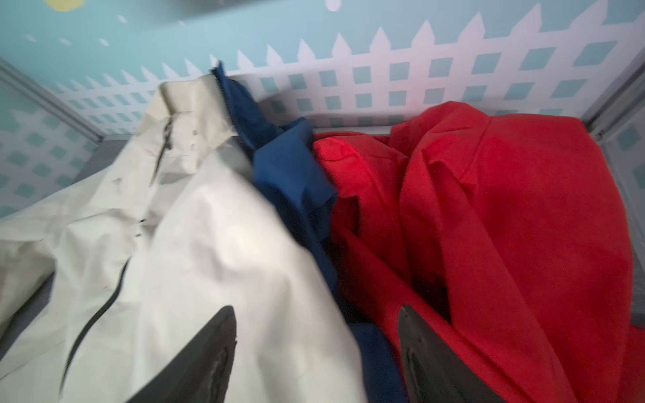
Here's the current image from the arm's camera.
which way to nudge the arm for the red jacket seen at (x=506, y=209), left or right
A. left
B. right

B

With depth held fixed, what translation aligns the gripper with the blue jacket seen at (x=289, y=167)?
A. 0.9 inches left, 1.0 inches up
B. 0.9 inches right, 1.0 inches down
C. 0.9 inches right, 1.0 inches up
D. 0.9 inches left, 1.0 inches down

A

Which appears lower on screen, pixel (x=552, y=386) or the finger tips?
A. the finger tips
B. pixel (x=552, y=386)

B

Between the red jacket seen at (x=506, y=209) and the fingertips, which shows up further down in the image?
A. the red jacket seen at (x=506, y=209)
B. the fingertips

B

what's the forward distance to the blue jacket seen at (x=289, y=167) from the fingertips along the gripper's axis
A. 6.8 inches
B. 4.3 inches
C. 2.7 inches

B

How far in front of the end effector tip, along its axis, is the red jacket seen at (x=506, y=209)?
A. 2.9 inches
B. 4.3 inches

A

